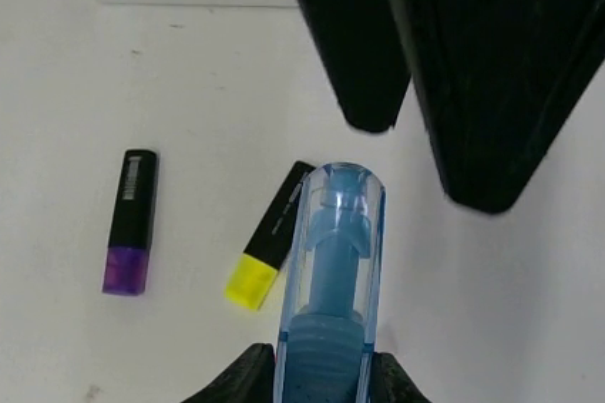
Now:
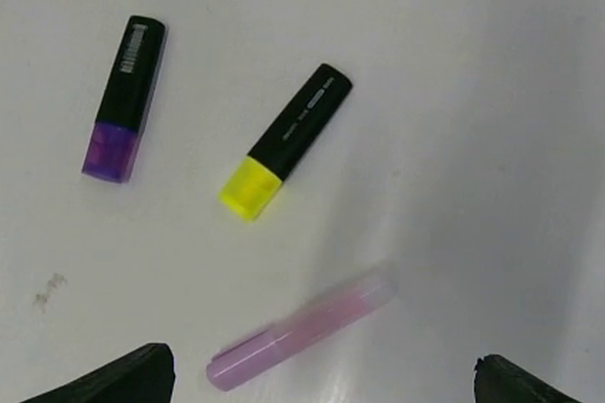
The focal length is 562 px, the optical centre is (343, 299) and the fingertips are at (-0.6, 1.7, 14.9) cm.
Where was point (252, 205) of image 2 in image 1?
[254, 296]
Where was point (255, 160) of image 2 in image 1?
[251, 256]
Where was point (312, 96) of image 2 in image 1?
[291, 191]
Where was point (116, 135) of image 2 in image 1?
[127, 256]
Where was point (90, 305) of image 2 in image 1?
out of view
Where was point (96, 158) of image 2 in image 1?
[112, 278]
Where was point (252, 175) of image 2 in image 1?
[251, 270]
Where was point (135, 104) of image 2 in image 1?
[140, 225]
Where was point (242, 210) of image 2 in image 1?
[246, 301]
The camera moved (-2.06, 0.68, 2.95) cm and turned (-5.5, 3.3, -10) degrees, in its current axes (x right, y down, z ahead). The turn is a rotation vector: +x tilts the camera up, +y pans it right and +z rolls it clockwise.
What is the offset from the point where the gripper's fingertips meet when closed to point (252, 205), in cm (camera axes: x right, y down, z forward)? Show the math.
Same point in image 1: (254, 296)
Lens distortion: small
Corrected for the turn = (254, 296) rotated by (5.5, -3.3, 10) degrees = (227, 223)
Parallax in x = 227 - 252 = -25 px
Pixels from centre = 227 - 343 = -116 px
Depth = (focal length * move right - pixels from centre * move ahead) / parallax = (562 * (-2.06) - (-116) * 2.95) / (-25) = (-1157.72 - (-342.2)) / (-25) = -815.52 / (-25) = 32.6 cm
Right of the camera = (x - centre x) * depth / focal length = (252 - 343) * 32.6 / 562 = -5.3 cm
Down from the camera = (y - centre y) * depth / focal length = (205 - 299) * 32.6 / 562 = -5.5 cm
Offset = (right, down, depth) - fingertips = (-5.3, -5.5, 32.6) - (-0.6, 1.7, 14.9) = (-4.7, -7.2, 17.7) cm
Between the fingers? no
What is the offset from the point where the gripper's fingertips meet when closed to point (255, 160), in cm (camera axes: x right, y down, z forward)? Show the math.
Same point in image 1: (251, 256)
Lens distortion: small
Corrected for the turn = (251, 256) rotated by (5.5, -3.3, 10) degrees = (230, 182)
Parallax in x = 230 - 255 = -25 px
Pixels from centre = 230 - 343 = -113 px
Depth = (focal length * move right - pixels from centre * move ahead) / parallax = (562 * (-2.06) - (-113) * 2.95) / (-25) = (-1157.72 - (-333.35)) / (-25) = -824.37 / (-25) = 33.0 cm
Right of the camera = (x - centre x) * depth / focal length = (255 - 343) * 33.0 / 562 = -5.2 cm
Down from the camera = (y - centre y) * depth / focal length = (160 - 299) * 33.0 / 562 = -8.2 cm
Offset = (right, down, depth) - fingertips = (-5.2, -8.2, 33.0) - (-0.6, 1.7, 14.9) = (-4.6, -9.9, 18.1) cm
Between the fingers? no
